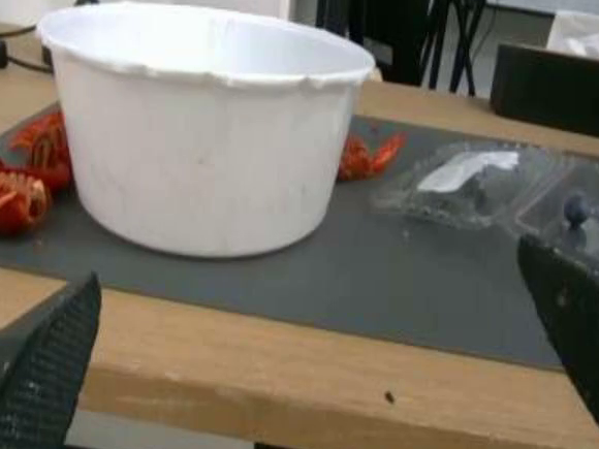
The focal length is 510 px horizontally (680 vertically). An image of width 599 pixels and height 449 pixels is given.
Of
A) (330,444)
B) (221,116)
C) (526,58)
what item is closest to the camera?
(330,444)

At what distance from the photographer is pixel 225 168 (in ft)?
0.923

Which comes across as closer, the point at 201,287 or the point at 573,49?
the point at 201,287

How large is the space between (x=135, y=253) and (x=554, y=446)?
0.233 meters

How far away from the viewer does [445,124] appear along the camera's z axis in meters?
0.664

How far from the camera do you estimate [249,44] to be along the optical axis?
0.453 metres

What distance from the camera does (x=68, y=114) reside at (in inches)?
11.74

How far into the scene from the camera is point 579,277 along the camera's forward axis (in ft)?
0.331

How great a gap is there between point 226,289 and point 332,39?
202 millimetres

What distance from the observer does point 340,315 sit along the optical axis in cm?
28.5

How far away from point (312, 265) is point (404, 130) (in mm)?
331

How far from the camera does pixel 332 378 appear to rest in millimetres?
243

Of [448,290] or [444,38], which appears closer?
[448,290]

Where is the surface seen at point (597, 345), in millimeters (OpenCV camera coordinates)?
(54, 17, 96)

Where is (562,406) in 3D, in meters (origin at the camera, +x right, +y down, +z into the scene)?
(0.127, 0.066, 0.252)

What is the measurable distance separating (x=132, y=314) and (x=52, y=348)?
0.174 metres

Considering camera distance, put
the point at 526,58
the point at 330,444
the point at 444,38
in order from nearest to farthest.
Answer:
the point at 330,444 → the point at 526,58 → the point at 444,38

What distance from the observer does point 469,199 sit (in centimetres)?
39.2

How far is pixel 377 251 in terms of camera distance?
351 millimetres

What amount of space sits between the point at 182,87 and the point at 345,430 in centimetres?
15.0

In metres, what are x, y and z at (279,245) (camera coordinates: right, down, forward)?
(-0.013, 0.010, 0.326)

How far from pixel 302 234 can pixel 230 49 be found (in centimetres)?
17.9

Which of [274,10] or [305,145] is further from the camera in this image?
[274,10]
